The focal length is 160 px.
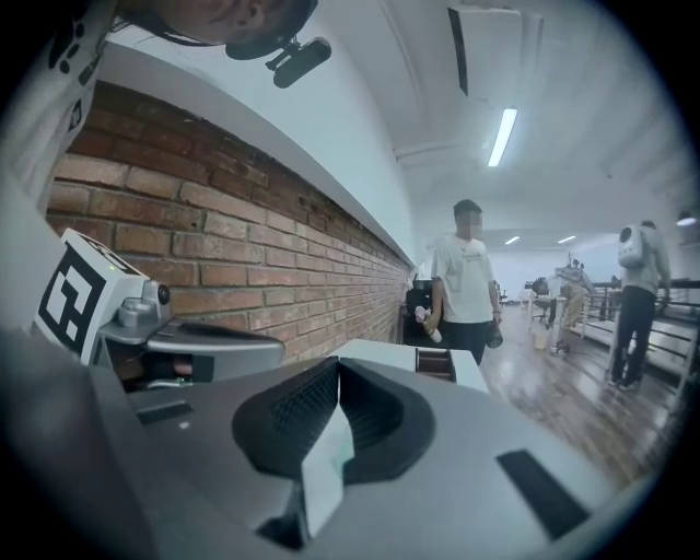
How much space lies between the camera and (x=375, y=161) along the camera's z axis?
966 millimetres

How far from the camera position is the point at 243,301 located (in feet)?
1.248

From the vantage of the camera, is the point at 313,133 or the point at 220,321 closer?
the point at 220,321

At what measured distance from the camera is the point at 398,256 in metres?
2.132

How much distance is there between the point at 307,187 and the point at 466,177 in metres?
3.113

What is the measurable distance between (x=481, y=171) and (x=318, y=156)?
3.094m

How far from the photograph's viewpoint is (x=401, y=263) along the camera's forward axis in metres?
2.292

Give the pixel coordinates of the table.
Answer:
(672, 347)

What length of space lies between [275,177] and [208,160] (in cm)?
21.5

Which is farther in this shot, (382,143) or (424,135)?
(424,135)

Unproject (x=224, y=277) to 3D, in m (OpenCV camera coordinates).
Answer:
(-0.276, -0.006, 0.339)

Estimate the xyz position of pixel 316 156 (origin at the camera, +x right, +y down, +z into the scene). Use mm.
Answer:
(-78, -366, 423)

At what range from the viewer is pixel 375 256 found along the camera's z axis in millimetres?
1281

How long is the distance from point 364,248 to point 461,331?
860 mm

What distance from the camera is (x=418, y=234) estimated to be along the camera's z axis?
320.3 centimetres

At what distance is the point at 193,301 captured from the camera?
10.76 inches

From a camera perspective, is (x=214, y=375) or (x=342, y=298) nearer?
(x=214, y=375)

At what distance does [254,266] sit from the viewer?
1.351ft
